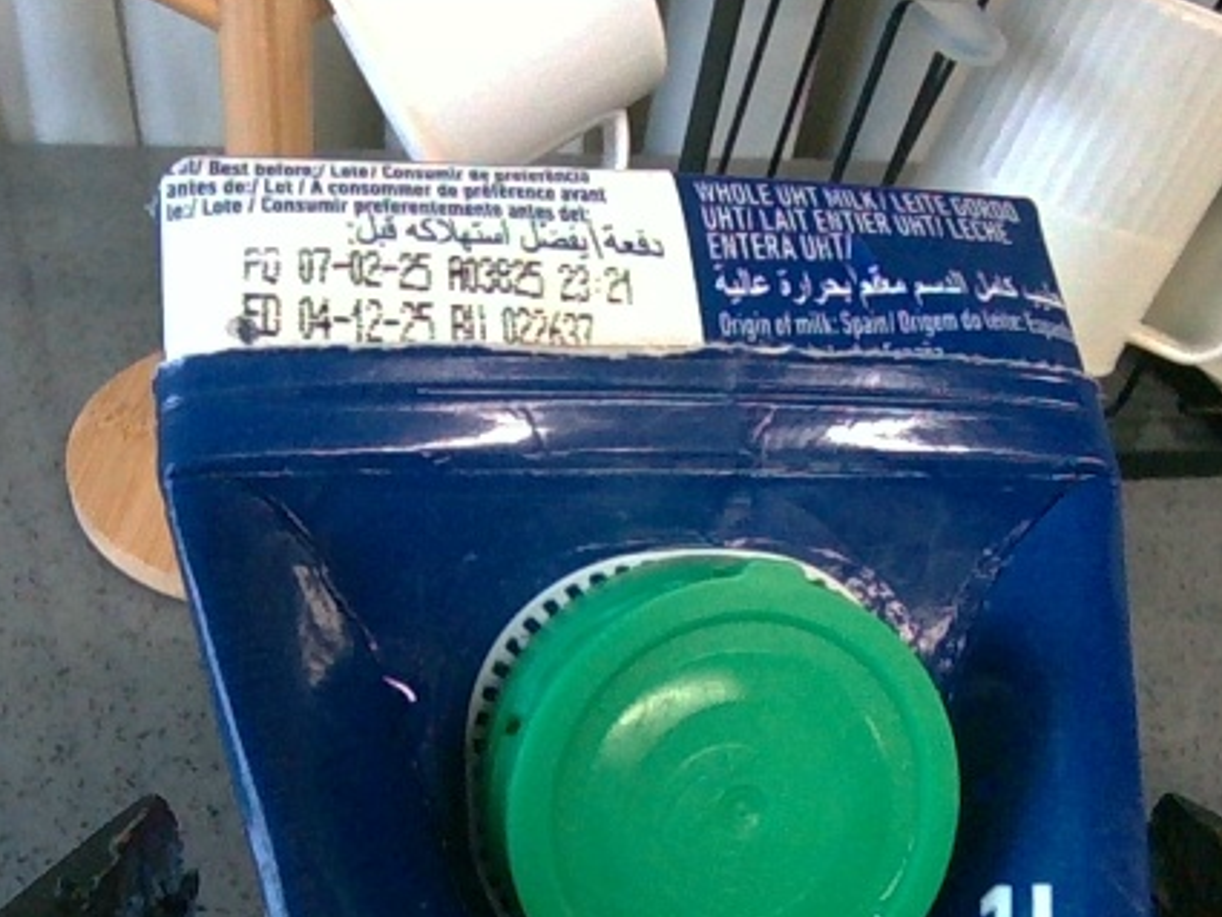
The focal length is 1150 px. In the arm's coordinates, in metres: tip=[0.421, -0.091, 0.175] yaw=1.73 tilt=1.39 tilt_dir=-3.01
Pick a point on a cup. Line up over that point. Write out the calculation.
Cup: pixel (493, 7)
Where the gripper would land: (642, 814)
Offset right in the picture ≈ -0.021 m
Offset up in the picture ≈ 0.217 m
Picture right, in the arm's axes = (cos(yaw), sin(yaw)) = (cos(1.73), sin(1.73)) = (-0.159, 0.987)
Picture up, in the arm's axes = (-sin(yaw), cos(yaw)) = (-0.987, -0.159)
Move = offset right · picture right + offset up · picture up = -0.021 · (-0.159, 0.987) + 0.217 · (-0.987, -0.159) = (-0.211, -0.055) m
Goal = tip + move = (0.421, -0.091) + (-0.211, -0.055) = (0.210, -0.146) m
Length of the move = √((-0.211)² + (-0.055)²) = 0.218 m
Lined up already (within 0.02 m)? 0.218 ≥ 0.02, so no
